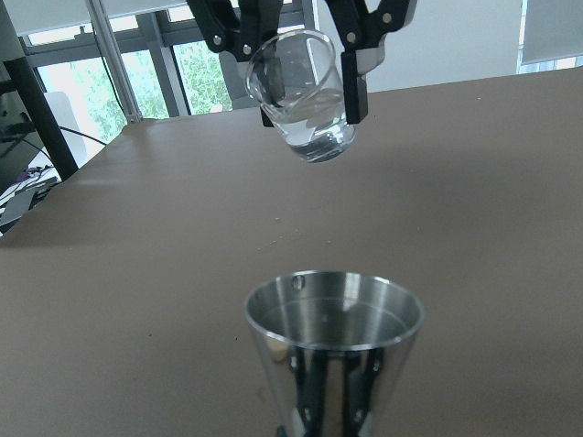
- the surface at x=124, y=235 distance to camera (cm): 63
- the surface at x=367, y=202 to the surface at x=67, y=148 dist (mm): 647
